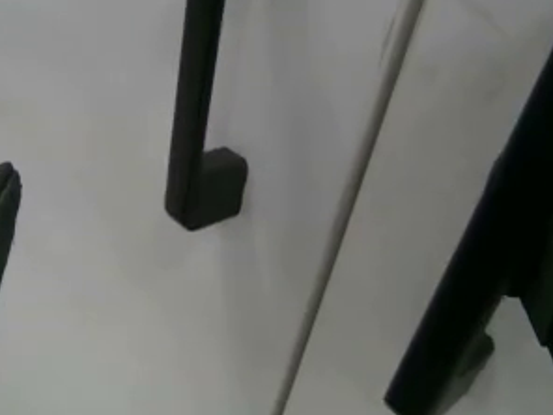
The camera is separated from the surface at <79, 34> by 0.207 m.
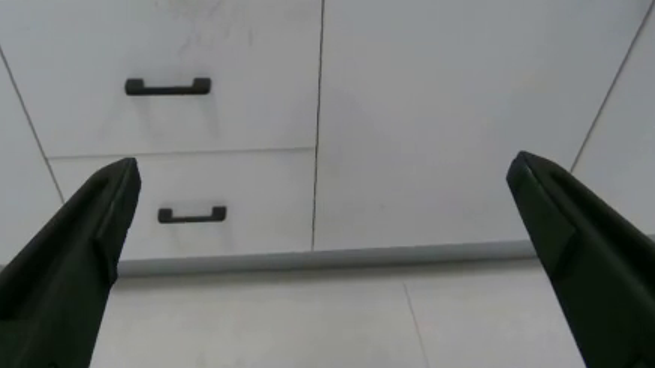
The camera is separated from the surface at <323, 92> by 0.633 m.
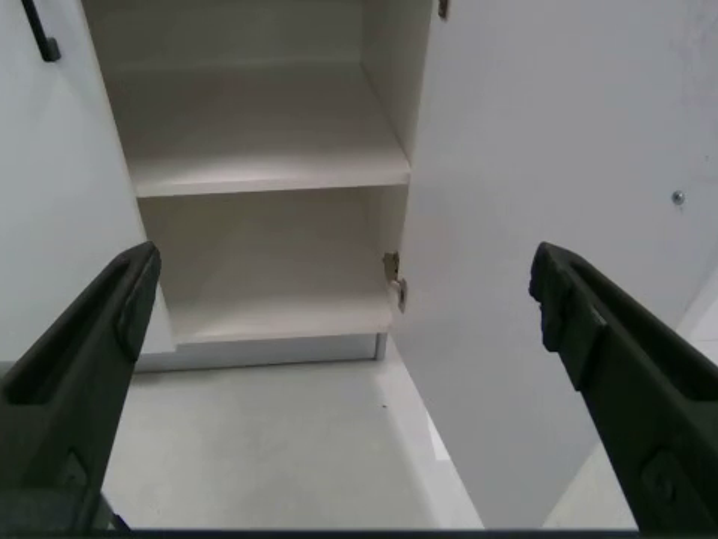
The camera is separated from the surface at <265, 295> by 0.858 m.
